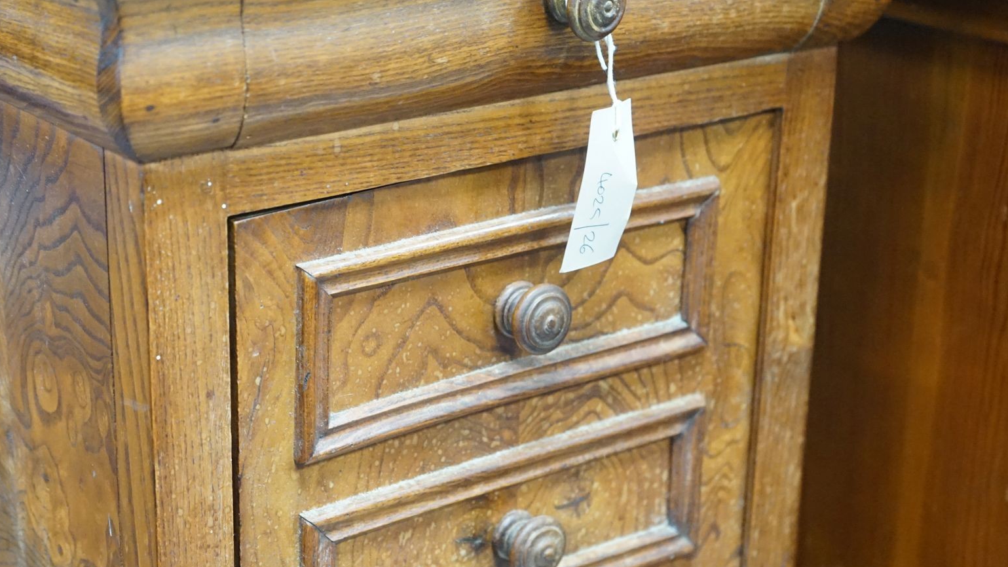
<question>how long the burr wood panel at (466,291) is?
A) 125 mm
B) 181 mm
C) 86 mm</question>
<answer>B) 181 mm</answer>
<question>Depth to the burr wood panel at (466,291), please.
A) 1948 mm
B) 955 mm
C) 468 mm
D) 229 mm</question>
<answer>B) 955 mm</answer>
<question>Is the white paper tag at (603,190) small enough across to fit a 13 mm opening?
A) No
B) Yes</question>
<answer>A) No</answer>
